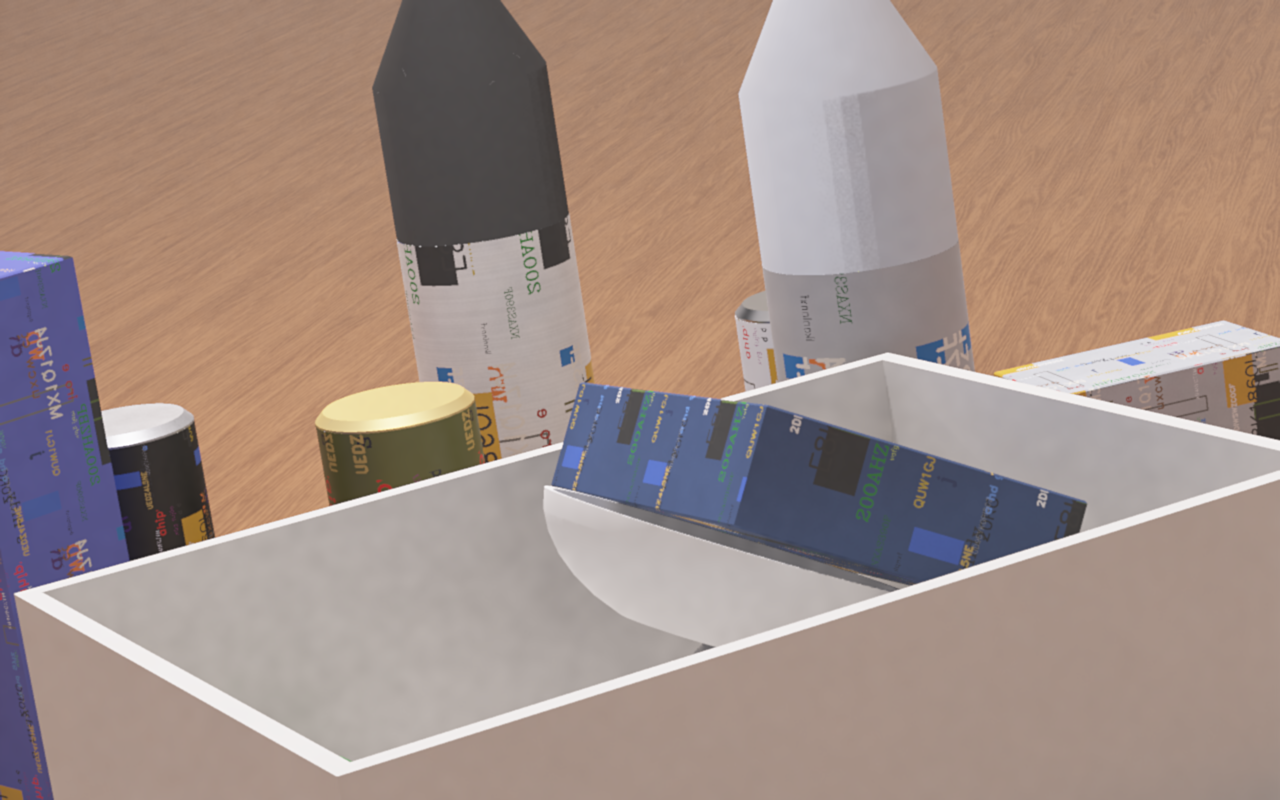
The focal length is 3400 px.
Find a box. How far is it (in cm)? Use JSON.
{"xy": [803, 484], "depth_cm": 116.9}
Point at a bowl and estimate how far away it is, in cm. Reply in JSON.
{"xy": [692, 572], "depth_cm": 116.3}
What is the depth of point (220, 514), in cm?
185.1
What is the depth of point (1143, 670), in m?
1.18
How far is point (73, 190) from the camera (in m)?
3.08
